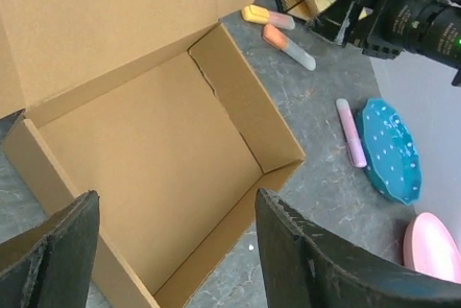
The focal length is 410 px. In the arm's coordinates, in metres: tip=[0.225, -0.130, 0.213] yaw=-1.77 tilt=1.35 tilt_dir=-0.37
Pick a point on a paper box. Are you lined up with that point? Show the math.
Paper box: pixel (72, 9)
Spot straight below the gripper: (8, 262)
Error right in the picture ≈ -0.010 m (measured parallel to the ground, though from here the point appears right of the landing spot)
Error up in the picture ≈ 0.162 m
Picture right, in the arm's axes = (cos(yaw), sin(yaw)) = (cos(-1.77), sin(-1.77)) = (-0.198, -0.980)
Picture up, in the arm's axes = (-sin(yaw), cos(yaw)) = (0.980, -0.198)
Move = error right · picture right + error up · picture up = -0.010 · (-0.198, -0.980) + 0.162 · (0.980, -0.198) = (0.161, -0.022) m
Target = tip + move = (0.225, -0.130) + (0.161, -0.022) = (0.386, -0.152) m
Length of the move = √(0.161² + (-0.022)²) = 0.162 m
Lined up (within 0.02 m)? 0.162 ≥ 0.02, so no
